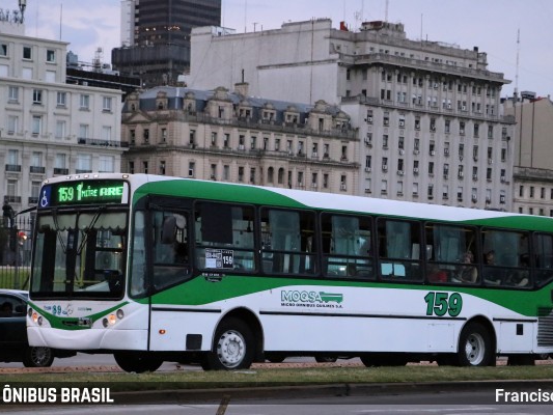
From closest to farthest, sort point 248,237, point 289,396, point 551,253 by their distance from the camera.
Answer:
point 289,396
point 248,237
point 551,253

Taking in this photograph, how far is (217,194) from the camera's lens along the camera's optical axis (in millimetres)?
26789

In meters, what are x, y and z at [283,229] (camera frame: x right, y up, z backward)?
(0.12, -0.37, -27.84)

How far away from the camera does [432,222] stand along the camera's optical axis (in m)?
30.9

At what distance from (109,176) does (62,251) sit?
1394 millimetres

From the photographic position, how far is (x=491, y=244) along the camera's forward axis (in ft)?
105

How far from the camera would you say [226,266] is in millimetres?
26819

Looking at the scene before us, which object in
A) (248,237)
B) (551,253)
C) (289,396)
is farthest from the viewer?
(551,253)

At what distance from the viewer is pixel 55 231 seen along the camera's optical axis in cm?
2628

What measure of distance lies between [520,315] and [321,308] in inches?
224

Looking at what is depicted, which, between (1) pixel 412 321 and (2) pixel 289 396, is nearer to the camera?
(2) pixel 289 396

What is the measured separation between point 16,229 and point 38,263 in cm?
1884

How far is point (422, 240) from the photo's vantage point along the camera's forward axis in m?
30.6

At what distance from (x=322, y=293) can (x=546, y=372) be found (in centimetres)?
404

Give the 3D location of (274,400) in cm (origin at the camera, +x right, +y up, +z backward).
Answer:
(-3, -261, -2241)

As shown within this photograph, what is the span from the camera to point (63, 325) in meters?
25.7

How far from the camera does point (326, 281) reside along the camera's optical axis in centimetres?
2851

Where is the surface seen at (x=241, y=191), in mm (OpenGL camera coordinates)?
(-576, 263, -27161)

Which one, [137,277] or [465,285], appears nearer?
[137,277]

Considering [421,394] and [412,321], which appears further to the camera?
[412,321]

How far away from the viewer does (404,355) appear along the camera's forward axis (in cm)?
3033

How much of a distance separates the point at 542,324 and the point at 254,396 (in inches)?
464

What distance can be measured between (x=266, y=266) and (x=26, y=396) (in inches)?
295
